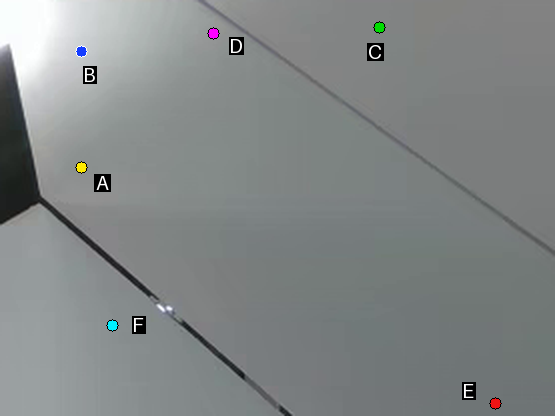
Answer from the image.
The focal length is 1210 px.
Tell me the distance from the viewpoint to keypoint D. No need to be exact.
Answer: 829 millimeters
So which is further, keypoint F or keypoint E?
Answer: keypoint F
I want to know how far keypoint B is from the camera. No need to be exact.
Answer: 1001 millimeters
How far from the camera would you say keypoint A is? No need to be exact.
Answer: 1127 millimeters
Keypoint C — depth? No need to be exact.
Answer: 684 millimeters
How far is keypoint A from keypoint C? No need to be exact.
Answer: 506 millimeters
